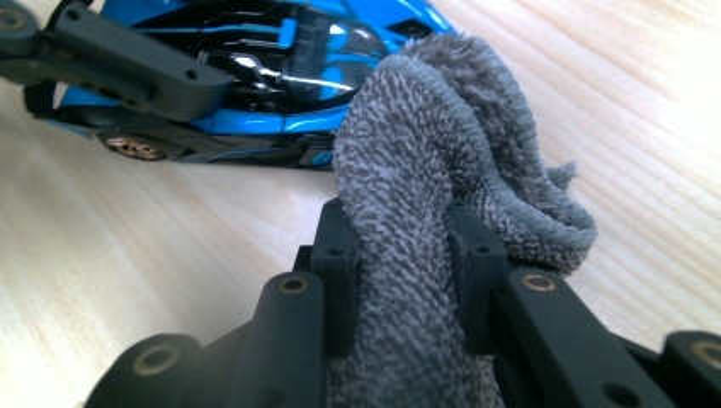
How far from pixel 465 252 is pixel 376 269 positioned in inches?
0.63

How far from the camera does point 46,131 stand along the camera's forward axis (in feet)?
0.505

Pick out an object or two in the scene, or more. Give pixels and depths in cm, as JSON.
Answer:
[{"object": "grey cloth", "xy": [425, 196], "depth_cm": 7.3}]

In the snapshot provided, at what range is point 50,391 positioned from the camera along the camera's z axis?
118mm

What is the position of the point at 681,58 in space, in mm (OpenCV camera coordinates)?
(122, -55, 139)

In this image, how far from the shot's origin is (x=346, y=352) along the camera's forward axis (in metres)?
0.062

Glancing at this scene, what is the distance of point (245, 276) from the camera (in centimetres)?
12.5

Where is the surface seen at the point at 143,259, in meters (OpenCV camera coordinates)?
(-0.077, 0.020, 0.131)

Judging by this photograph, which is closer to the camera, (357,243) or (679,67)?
(357,243)

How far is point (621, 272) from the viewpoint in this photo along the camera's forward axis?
11.5 cm

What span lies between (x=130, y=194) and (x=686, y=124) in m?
0.205

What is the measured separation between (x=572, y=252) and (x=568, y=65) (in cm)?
9.2

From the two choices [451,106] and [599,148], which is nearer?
[451,106]

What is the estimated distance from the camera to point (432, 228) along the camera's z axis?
0.070 m

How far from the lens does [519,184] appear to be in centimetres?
8.0

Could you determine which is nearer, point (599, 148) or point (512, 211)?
point (512, 211)

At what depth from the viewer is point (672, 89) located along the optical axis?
0.135 metres

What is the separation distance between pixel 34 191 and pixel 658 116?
23.7cm
